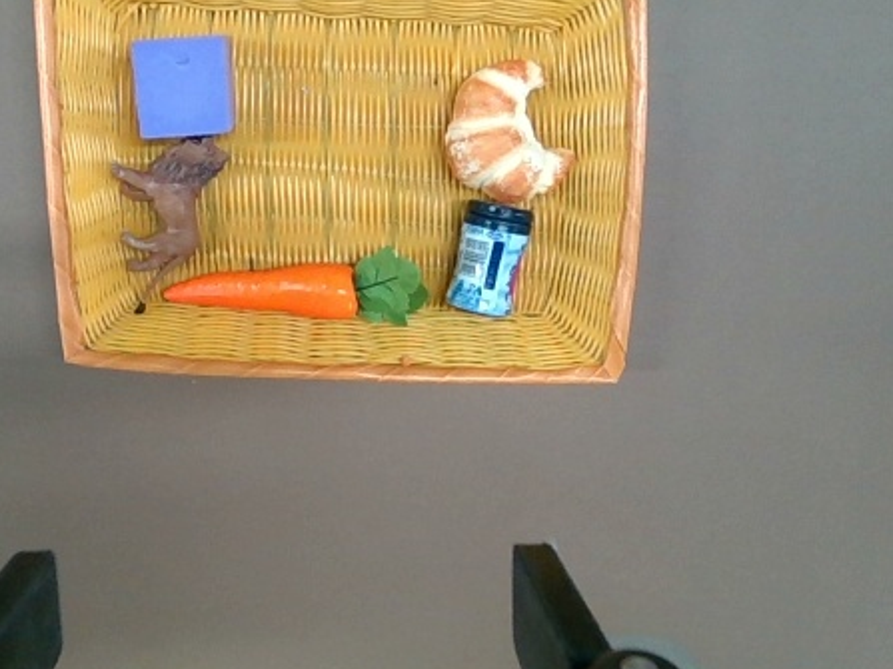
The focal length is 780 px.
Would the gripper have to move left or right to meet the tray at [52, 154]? left
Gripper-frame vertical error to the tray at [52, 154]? up: 9.9 centimeters
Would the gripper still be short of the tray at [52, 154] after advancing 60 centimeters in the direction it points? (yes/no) no
